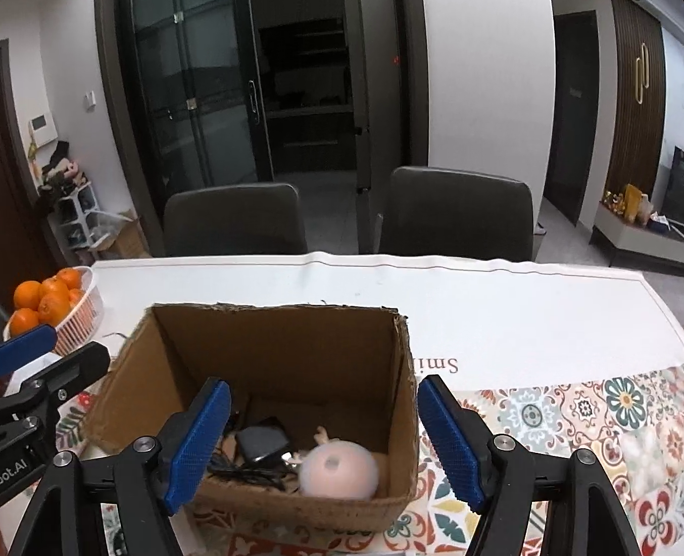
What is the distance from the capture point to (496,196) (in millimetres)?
664

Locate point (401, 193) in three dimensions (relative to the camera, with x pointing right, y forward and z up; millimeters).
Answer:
(143, 711, 199)

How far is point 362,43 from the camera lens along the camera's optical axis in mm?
1153

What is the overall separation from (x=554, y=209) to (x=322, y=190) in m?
2.39

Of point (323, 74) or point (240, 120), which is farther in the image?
point (323, 74)

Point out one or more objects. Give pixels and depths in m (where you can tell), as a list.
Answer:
- black power adapter (262, 440): 0.267 m
- pink round deer-antler toy (340, 471)
- open cardboard box (151, 355): 0.251 m

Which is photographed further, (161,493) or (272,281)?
(272,281)

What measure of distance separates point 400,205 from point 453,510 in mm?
631

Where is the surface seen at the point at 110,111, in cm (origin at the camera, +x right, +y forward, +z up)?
(-119.9, 113.8, 91.8)

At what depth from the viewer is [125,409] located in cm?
20.0

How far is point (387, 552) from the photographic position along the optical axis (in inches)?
7.50

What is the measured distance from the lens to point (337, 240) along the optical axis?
206.9cm

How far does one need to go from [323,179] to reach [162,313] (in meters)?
3.02

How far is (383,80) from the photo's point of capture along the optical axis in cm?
124.2

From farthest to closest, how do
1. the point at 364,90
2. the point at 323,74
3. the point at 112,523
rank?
the point at 323,74, the point at 364,90, the point at 112,523

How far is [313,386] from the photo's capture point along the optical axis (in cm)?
31.0

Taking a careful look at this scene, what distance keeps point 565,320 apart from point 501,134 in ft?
3.39

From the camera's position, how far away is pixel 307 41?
2490mm
